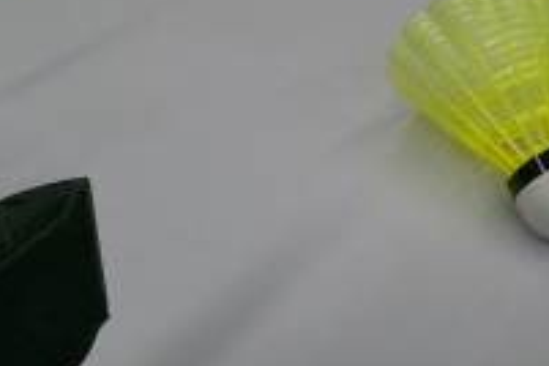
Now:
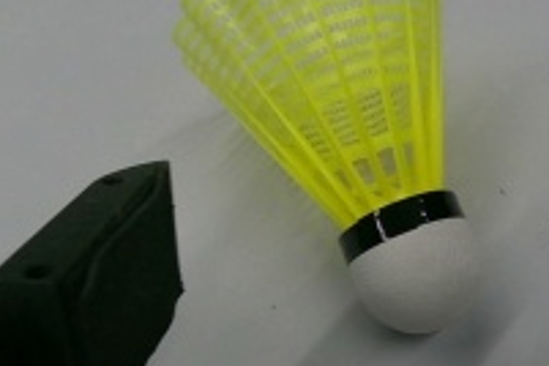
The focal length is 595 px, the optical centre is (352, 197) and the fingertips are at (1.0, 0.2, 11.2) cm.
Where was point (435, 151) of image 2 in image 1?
out of view
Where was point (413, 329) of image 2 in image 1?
out of view
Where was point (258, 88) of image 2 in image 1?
[456, 80]
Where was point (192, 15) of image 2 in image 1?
[409, 36]
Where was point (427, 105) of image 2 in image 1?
out of view
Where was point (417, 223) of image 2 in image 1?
out of view
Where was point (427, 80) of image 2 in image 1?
out of view
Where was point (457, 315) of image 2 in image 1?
out of view
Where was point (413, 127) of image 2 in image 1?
out of view
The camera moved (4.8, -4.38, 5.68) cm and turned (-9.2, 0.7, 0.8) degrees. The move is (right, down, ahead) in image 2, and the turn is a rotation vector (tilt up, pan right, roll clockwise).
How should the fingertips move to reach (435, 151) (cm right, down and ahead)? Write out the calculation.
Match in image 1: out of view, so can't triangulate
Depth ≈ 12.0 cm
Right of the camera = (x - centre x) × depth / focal length = (435 - 352) × 12.0 / 595 = 1.7 cm
Down from the camera = (y - centre y) × depth / focal length = (151 - 197) × 12.0 / 595 = -0.9 cm
Offset = (right, down, depth) - fingertips = (1.7, -0.9, 12.0) - (1.0, 0.2, 11.2) = (0.7, -1.1, 0.8) cm
If I closed now, would that point be between the fingertips? maybe
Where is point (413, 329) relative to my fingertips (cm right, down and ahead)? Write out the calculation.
Match in image 1: out of view, so can't triangulate
Depth ≈ 11.9 cm
Right of the camera = (x - centre x) × depth / focal length = (413 - 352) × 11.9 / 595 = 1.2 cm
Down from the camera = (y - centre y) × depth / focal length = (329 - 197) × 11.9 / 595 = 2.6 cm
Offset = (right, down, depth) - fingertips = (1.2, 2.6, 11.9) - (1.0, 0.2, 11.2) = (0.2, 2.4, 0.7) cm
If I closed now, would that point be between the fingertips? no
